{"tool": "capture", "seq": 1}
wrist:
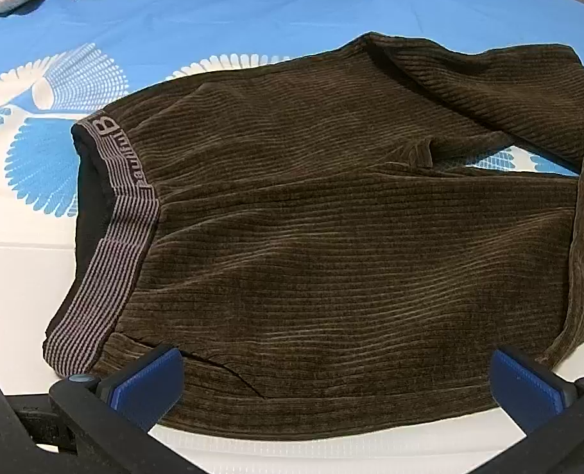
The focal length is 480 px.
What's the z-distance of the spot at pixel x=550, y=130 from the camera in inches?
18.6 in
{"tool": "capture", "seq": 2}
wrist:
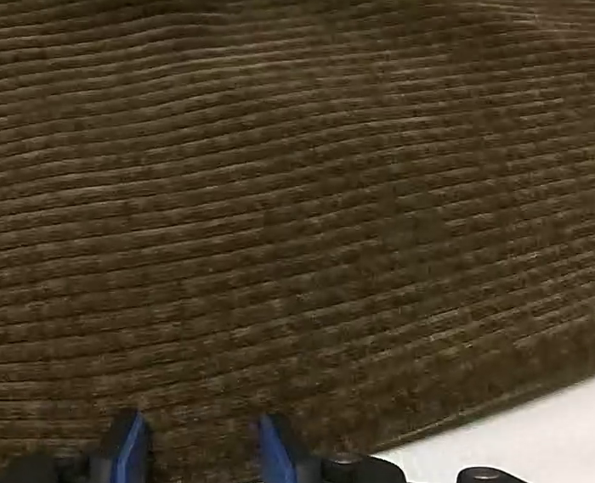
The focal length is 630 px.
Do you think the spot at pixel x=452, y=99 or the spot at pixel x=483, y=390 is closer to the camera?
the spot at pixel x=483, y=390
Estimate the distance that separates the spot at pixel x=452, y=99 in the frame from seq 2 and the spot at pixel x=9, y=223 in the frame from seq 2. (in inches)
6.6 in
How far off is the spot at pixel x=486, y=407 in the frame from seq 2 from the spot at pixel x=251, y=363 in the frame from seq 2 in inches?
2.9 in
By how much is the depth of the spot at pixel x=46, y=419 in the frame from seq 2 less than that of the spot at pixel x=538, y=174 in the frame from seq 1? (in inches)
10.7 in
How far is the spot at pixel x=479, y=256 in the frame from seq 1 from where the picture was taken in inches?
14.3 in
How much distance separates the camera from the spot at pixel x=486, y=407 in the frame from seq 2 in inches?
7.2 in
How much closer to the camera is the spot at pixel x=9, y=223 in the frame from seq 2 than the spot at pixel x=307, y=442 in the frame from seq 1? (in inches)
3.9 in
